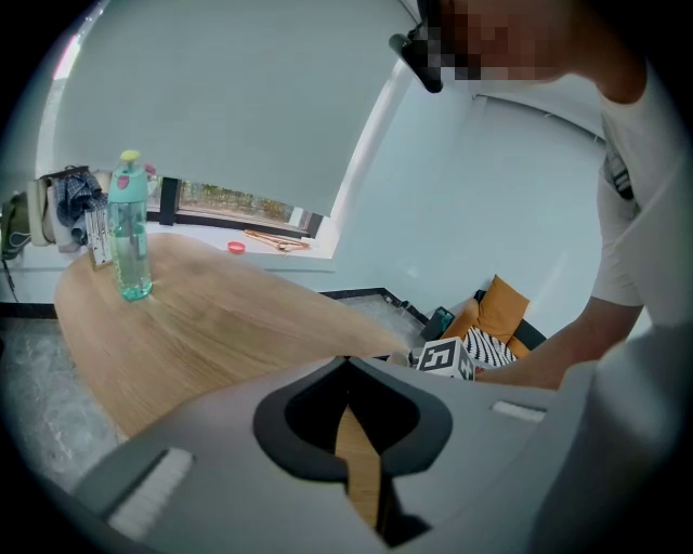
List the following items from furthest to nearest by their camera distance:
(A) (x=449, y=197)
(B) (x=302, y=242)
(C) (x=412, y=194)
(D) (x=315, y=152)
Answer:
(A) (x=449, y=197), (C) (x=412, y=194), (B) (x=302, y=242), (D) (x=315, y=152)

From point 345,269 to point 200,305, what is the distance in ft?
3.379

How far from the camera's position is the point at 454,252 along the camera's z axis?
1.433 m

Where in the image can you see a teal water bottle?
(130, 226)

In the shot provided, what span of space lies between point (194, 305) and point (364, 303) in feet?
4.704

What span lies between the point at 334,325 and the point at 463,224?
1633 millimetres

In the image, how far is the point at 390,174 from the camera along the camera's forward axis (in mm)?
977

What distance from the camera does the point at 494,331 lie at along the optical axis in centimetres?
103.1

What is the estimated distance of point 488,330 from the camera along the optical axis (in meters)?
1.044

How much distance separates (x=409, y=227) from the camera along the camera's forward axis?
1.478 meters

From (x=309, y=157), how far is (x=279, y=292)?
77.3cm

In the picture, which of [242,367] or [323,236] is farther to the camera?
[323,236]

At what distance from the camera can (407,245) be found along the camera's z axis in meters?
1.637

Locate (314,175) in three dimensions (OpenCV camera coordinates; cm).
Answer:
(-17.9, -57.5, 84.7)

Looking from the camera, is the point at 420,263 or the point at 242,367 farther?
the point at 420,263

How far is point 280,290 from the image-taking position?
0.451 m

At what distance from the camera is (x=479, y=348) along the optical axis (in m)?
0.834

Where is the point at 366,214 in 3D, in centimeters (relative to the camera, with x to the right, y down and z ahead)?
(14.0, -41.0, 105.7)
